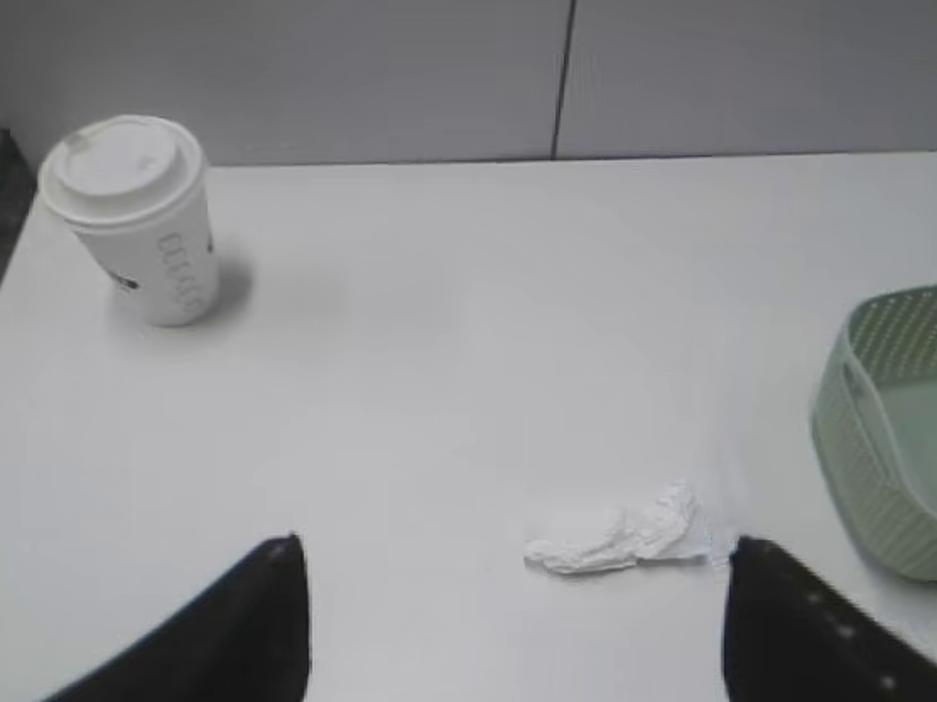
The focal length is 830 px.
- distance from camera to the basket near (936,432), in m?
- 0.515m
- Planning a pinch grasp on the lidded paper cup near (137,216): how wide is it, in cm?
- 8.4cm
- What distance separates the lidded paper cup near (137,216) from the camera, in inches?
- 17.6in
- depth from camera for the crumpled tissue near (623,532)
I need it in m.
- 0.464m
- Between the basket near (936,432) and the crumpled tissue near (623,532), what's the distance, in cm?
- 21.3cm
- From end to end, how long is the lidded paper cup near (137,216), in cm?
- 12.5cm
